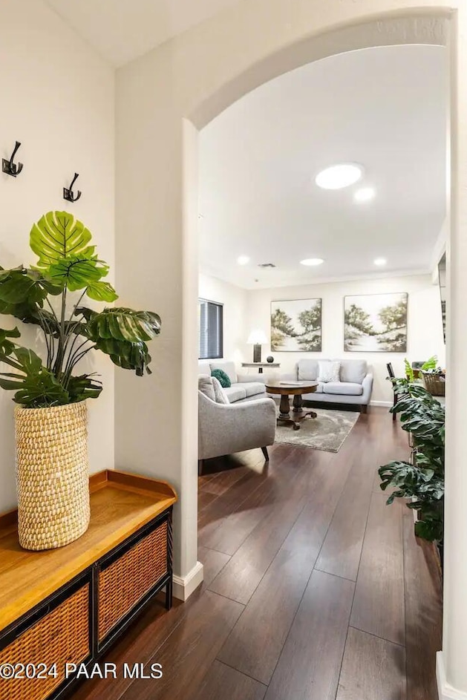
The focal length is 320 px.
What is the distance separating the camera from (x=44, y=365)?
1.42 meters

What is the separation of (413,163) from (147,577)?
3.37 metres

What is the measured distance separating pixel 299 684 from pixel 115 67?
9.47 feet

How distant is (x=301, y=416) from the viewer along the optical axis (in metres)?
5.06

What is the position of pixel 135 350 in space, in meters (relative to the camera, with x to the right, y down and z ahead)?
(-0.33, 0.00, 1.08)

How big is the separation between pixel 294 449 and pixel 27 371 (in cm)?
318

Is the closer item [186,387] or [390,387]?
[186,387]

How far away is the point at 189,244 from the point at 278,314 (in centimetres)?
598

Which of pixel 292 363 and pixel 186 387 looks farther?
pixel 292 363

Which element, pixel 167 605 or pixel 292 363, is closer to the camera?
pixel 167 605

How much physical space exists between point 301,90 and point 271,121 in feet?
1.00

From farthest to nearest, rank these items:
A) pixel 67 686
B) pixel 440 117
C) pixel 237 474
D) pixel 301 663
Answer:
pixel 237 474
pixel 440 117
pixel 301 663
pixel 67 686

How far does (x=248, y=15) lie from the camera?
1.35 meters

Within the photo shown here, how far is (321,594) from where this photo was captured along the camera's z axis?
155cm

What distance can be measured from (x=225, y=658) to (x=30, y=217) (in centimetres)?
190

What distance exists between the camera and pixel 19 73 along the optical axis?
1.28 meters

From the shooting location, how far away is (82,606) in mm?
1062

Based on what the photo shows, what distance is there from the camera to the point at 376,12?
111cm

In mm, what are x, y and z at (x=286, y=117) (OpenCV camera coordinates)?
(354, -1538, 2091)

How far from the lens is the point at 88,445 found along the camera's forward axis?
1549mm

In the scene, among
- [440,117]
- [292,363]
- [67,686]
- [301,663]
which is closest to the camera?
[67,686]

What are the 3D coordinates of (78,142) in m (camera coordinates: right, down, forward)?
(-0.74, -0.99, 1.50)

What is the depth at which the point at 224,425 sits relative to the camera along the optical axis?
9.63 ft
